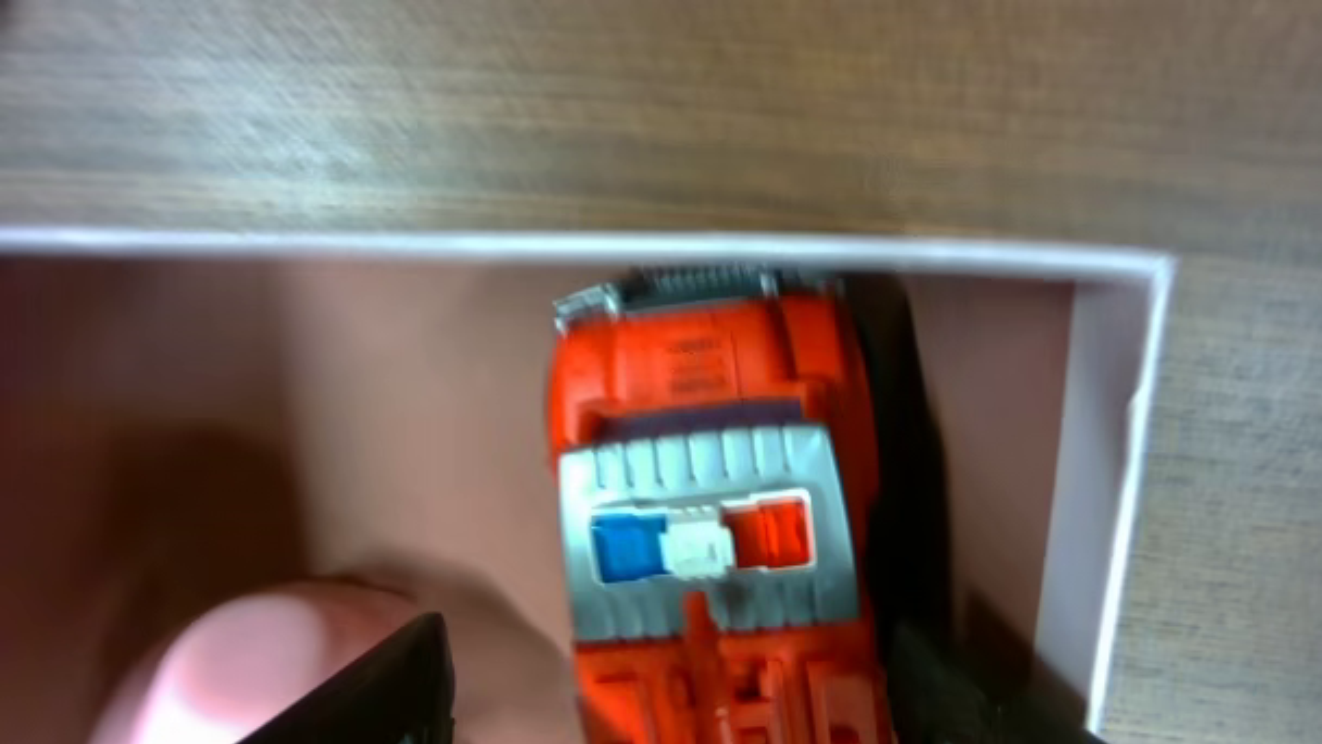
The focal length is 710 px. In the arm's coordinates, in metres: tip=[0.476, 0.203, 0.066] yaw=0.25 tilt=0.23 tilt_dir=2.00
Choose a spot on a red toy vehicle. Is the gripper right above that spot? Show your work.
Red toy vehicle: pixel (712, 412)
Where the gripper would land: (689, 637)
Gap right in the image ≈ 0.002 m
Gap up in the image ≈ 0.029 m
Image right, in the arm's axes = (cos(yaw), sin(yaw)) = (cos(0.25), sin(0.25)) = (0.969, 0.247)
Image up, in the arm's axes = (-sin(yaw), cos(yaw)) = (-0.247, 0.969)
Move = gap right · image right + gap up · image up = 0.002 · (0.969, 0.247) + 0.029 · (-0.247, 0.969) = (-0.005, 0.029) m
Target = tip + move = (0.476, 0.203) + (-0.005, 0.029) = (0.471, 0.232) m
Length of the move = √((-0.005)² + 0.029²) = 0.029 m
Lined up (within 0.02 m)? 0.029 ≥ 0.02, so no
